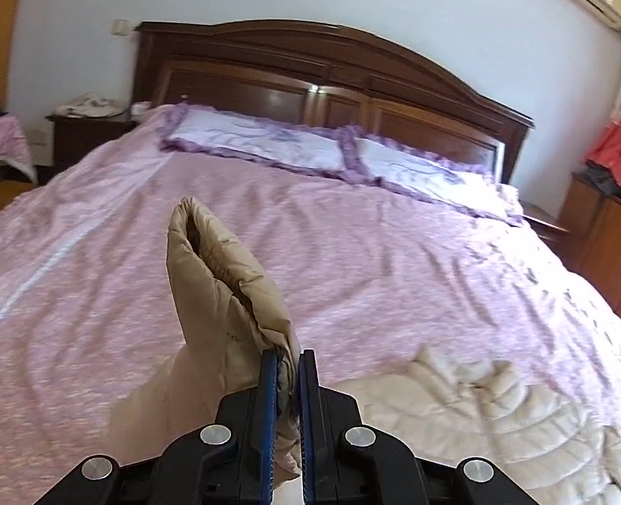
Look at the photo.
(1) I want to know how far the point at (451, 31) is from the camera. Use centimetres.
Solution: Approximately 161.5 cm.
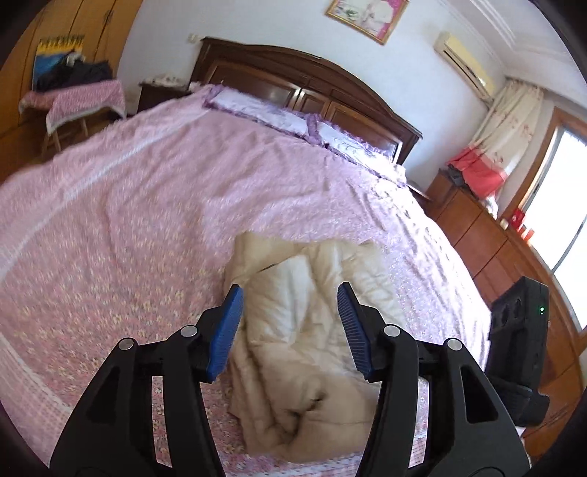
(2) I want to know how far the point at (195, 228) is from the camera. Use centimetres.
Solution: Approximately 34.4 cm.
